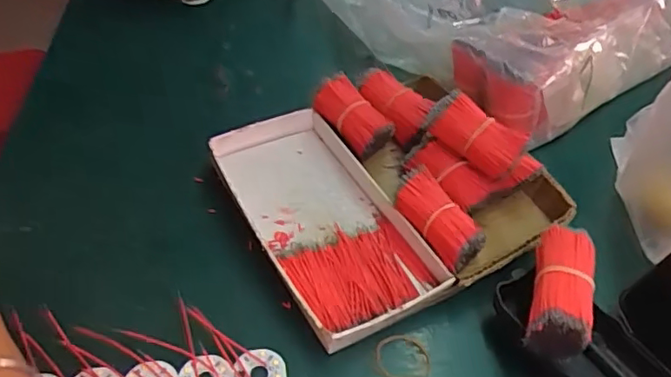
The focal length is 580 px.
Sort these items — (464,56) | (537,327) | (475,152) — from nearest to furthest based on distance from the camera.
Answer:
1. (537,327)
2. (475,152)
3. (464,56)

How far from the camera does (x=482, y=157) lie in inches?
15.68

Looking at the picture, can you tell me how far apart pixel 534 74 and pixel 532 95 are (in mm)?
20

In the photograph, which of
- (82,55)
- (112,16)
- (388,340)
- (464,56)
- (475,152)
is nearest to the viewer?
(388,340)

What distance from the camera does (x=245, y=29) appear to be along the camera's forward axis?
0.561 meters

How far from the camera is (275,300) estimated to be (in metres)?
0.369

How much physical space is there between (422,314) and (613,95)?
28.9 cm

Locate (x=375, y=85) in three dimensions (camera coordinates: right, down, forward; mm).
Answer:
(32, -82, 460)

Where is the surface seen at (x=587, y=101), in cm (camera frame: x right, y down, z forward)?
(21.5, -7.4, 49.6)

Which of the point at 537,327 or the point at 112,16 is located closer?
the point at 537,327

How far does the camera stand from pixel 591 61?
0.480m

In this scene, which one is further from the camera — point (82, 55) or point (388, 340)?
point (82, 55)

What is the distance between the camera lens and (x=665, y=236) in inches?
15.34

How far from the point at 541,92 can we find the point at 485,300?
0.520 feet

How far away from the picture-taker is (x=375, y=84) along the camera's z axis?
0.460m

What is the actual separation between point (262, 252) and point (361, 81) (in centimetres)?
17.1

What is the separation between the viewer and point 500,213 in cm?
42.5

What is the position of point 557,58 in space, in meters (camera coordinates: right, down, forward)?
(0.170, -0.100, 0.445)

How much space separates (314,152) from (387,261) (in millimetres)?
113

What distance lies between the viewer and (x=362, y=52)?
1.771ft

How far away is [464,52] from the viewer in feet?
1.486

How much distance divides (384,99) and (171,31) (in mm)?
234

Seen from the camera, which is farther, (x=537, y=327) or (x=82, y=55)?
(x=82, y=55)
